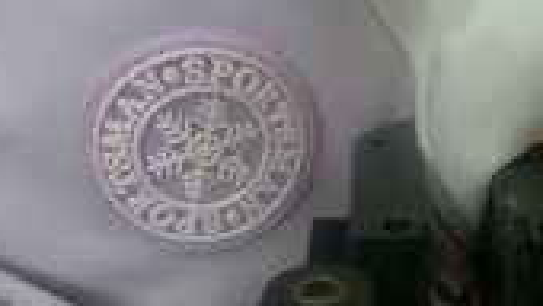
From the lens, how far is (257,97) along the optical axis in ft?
0.297

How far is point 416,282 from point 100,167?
0.043 m

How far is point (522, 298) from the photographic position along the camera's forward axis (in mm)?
76

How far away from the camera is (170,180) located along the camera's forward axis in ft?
0.304

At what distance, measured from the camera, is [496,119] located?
0.292 ft

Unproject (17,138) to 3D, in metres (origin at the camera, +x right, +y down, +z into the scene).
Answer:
(-0.032, -0.002, 0.094)

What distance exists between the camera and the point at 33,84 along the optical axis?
9.3 cm

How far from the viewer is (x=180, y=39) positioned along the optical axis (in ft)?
0.292

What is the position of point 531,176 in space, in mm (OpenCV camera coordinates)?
(34, 3, 88)

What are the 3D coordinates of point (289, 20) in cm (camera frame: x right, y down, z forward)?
(0.3, -1.7, 9.0)

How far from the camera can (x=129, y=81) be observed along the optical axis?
0.090 m

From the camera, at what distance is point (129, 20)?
0.089 meters

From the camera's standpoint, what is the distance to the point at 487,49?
86 millimetres
